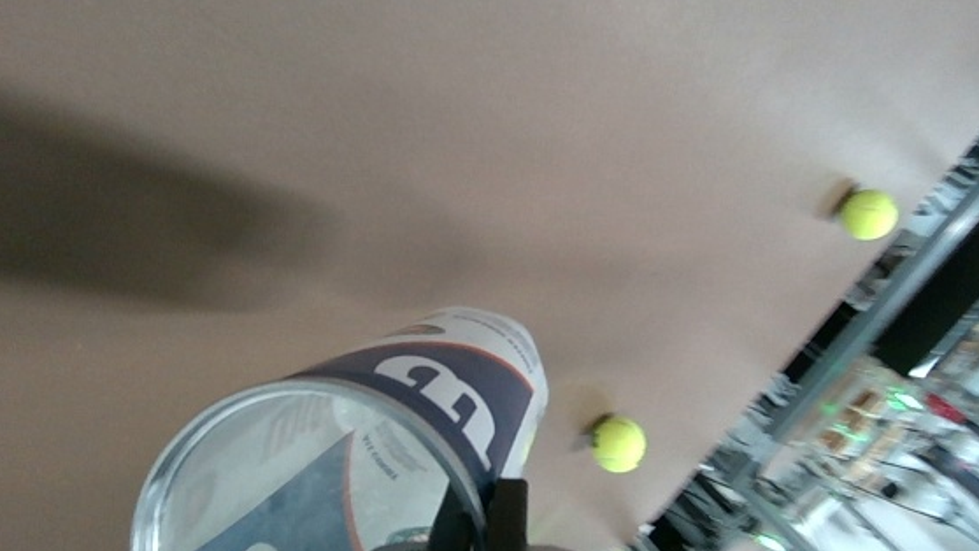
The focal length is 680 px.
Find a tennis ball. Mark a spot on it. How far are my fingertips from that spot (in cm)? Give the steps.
Where the fingertips would meet: at (485, 543), depth ≈ 16.4 cm
Tennis ball: at (618, 437), depth ≈ 82.6 cm
Ahead = object depth - fingertip depth = 82.6 - 16.4 = 66.2 cm
Right of the fingertips ≈ 12.0 cm
Down from the fingertips ≈ 12.1 cm
Straight-line distance = √(ahead² + right² + down²) = √(66.2² + 12.0² + 12.1²) = 68.4 cm
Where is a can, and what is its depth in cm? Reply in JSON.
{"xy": [325, 464], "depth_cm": 19.2}
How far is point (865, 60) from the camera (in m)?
0.679
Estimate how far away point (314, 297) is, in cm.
40.4
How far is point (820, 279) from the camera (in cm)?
109.1
